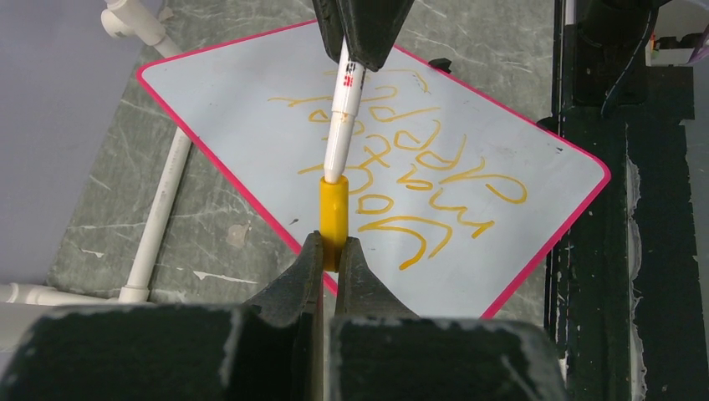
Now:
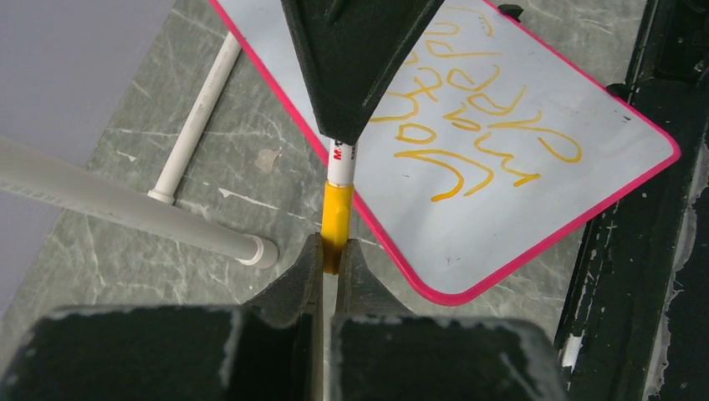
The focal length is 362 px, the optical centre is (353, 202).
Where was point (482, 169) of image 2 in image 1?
[441, 227]
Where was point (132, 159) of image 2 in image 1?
[99, 255]
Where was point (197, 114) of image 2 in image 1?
[161, 201]
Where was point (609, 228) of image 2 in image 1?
[568, 249]
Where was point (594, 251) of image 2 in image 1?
[559, 273]
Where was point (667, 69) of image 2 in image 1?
[583, 98]
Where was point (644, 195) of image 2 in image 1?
[590, 213]
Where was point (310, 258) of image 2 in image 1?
on the gripper
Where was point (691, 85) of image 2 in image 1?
[605, 109]
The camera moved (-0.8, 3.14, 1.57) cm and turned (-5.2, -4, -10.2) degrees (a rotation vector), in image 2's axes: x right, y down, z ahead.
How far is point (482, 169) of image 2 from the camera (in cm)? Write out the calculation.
Match in image 1: (441, 227)
Lens distortion: small
Without the rotation = (441, 227) rotated by (5.2, 4, 10.2) degrees = (465, 212)
Disparity in y = 212 - 169 = 43 px
Pixels from centre = 212 - 202 = 10 px
Depth = (focal length × move down - pixels from centre × move ahead) / disparity = (362 × 3.14 - 10 × 1.57) / 43 = (1136.68 - 15.7) / 43 = 1120.98 / 43 = 26.1 cm
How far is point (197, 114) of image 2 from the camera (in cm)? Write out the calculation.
Match in image 1: (161, 201)
Lens distortion: small
Without the rotation = (161, 201) rotated by (5.2, 4, 10.2) degrees = (197, 138)
Disparity in y = 138 - 114 = 24 px
Pixels from centre = 138 - 202 = -64 px
Depth = (focal length × move down - pixels from centre × move ahead) / disparity = (362 × 3.14 - (-64) × 1.57) / 24 = (1136.68 - (-100.48)) / 24 = 1237.16 / 24 = 51.5 cm
